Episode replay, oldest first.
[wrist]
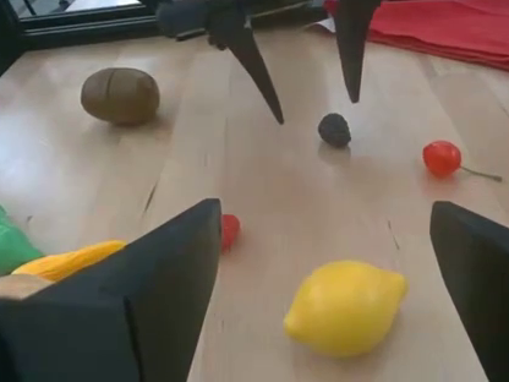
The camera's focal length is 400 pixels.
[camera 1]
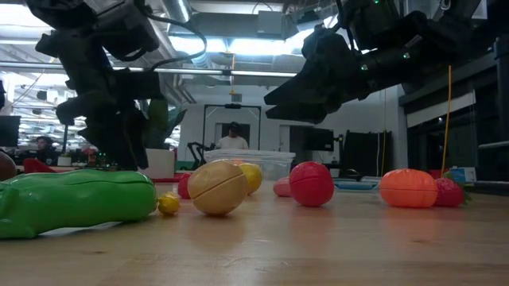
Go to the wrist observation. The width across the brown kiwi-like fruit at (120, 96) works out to 0.065 m.
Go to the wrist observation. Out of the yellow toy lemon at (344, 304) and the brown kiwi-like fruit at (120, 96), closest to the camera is the yellow toy lemon.
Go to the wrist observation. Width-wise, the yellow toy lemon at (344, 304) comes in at 0.047 m.
